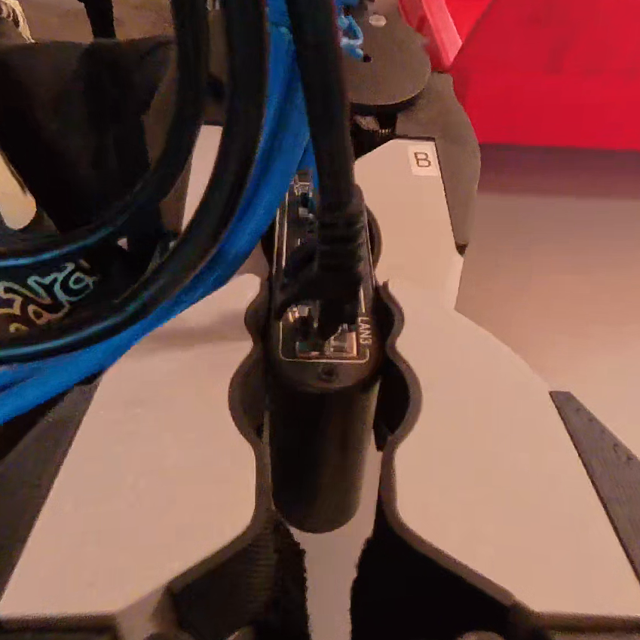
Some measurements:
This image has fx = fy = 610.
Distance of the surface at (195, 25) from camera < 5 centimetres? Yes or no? no
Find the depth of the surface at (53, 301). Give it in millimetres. About 265 millimetres from the camera.
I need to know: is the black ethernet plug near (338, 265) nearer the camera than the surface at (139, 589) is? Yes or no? no
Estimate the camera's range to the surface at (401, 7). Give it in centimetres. I'd estimate 40.7 centimetres.
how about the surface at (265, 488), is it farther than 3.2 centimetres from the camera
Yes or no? yes
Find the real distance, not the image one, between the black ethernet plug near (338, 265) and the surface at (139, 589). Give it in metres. I'd say 0.058 metres.
